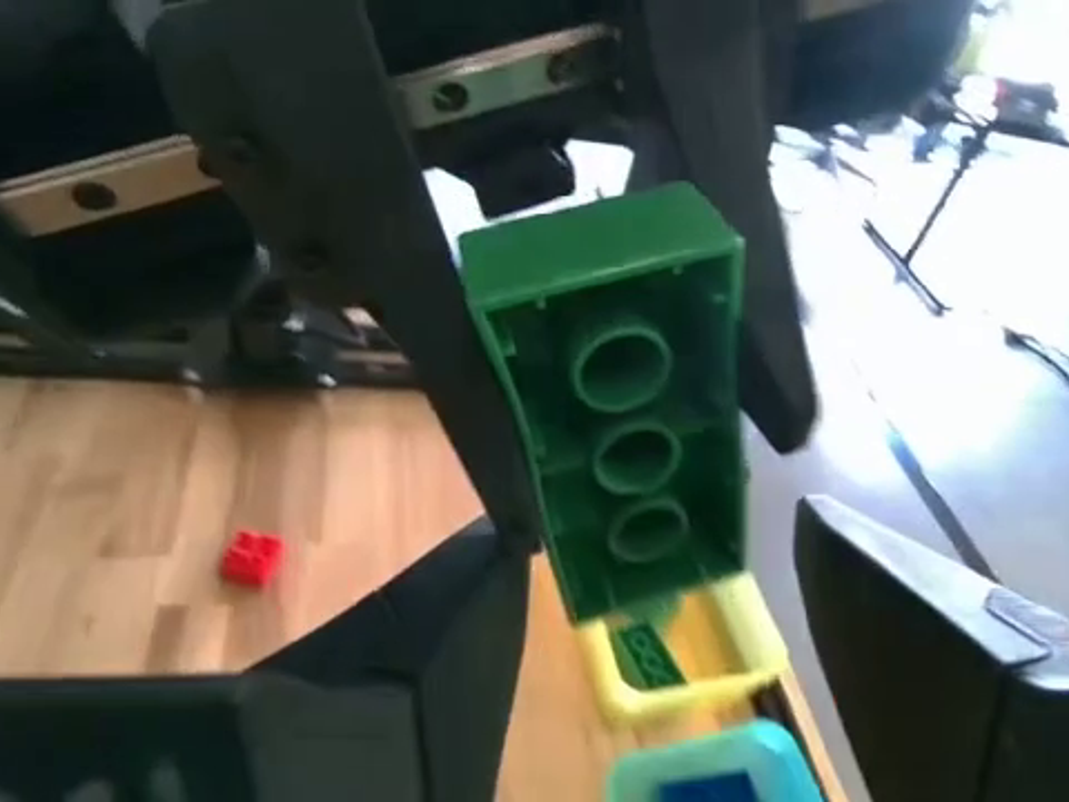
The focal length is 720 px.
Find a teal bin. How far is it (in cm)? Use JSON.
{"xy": [744, 765], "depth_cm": 47.1}
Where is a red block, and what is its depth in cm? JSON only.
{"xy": [255, 553], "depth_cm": 50.9}
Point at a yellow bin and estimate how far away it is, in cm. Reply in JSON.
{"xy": [724, 615], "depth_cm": 56.2}
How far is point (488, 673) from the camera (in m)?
0.08
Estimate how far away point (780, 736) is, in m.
0.46
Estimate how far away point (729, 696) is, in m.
0.49
